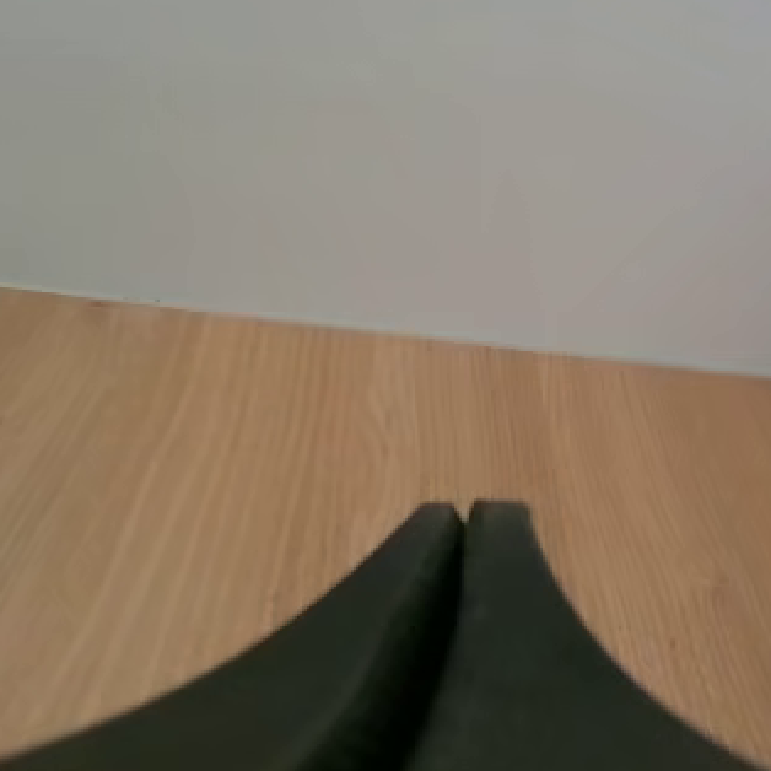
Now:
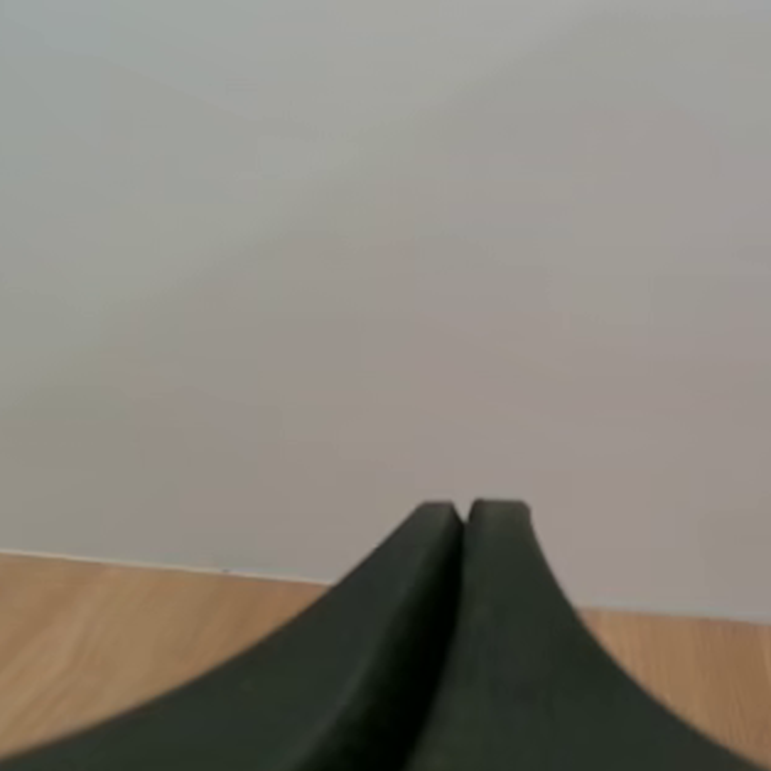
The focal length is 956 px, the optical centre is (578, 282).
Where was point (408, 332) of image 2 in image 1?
[160, 9]
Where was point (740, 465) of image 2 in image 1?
[532, 190]
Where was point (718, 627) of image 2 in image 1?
[497, 354]
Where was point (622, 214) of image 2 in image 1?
out of view
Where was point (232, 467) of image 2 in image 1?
out of view
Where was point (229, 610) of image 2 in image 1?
out of view
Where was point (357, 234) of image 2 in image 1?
out of view
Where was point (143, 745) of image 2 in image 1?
on the gripper
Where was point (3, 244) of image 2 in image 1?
out of view
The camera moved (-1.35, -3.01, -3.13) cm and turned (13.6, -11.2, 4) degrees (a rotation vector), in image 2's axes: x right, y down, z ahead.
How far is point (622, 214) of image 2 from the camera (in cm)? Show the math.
Same point in image 1: out of view, so can't triangulate
Depth by eye ~ 45.5 cm
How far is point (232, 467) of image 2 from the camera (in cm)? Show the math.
Same point in image 1: out of view, so can't triangulate
Depth by eye ~ 49.6 cm
